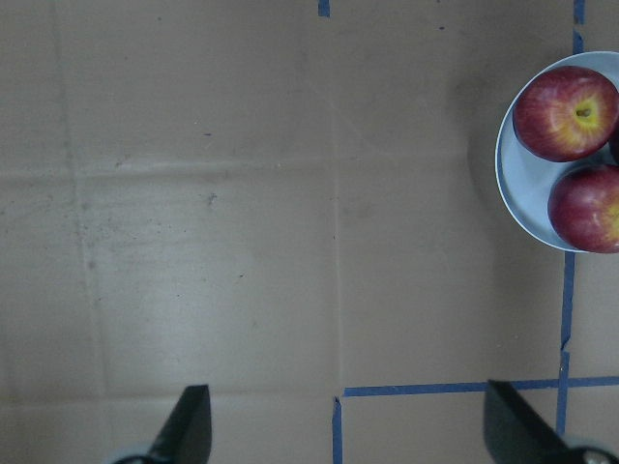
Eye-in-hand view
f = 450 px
Would you say the apple @ (x=566, y=111) is left or right of the gripper?
(a) right
(b) left
Answer:
(a)
Robot, how far up or down in your own frame do you need to shift to line up with the apple @ (x=566, y=111)?
(a) up by 131 millimetres
(b) down by 131 millimetres
Answer:
(a)
How far back from the lens is the apple @ (x=566, y=111)?
(a) 356 millimetres
(b) 752 millimetres
Answer:
(a)
